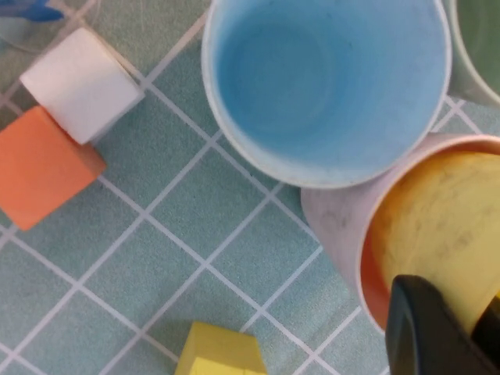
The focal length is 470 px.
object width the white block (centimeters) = 3
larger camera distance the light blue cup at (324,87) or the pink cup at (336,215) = light blue cup
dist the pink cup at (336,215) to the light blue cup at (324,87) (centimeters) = 8
